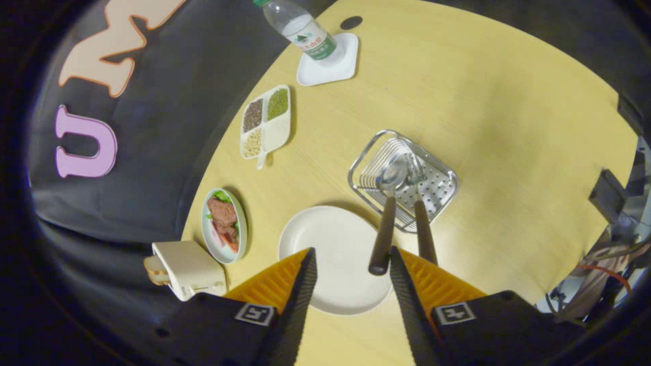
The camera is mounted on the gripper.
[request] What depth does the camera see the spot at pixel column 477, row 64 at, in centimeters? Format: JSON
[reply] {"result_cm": 24.4}
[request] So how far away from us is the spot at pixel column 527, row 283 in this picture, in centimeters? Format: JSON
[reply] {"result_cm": 16.8}
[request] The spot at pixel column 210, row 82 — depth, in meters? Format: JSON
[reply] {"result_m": 0.553}
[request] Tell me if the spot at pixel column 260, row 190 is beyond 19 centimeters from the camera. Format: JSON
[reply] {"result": true}
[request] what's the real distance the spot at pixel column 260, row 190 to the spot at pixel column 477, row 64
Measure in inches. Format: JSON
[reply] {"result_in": 19.1}
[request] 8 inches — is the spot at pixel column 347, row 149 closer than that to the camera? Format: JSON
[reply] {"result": false}
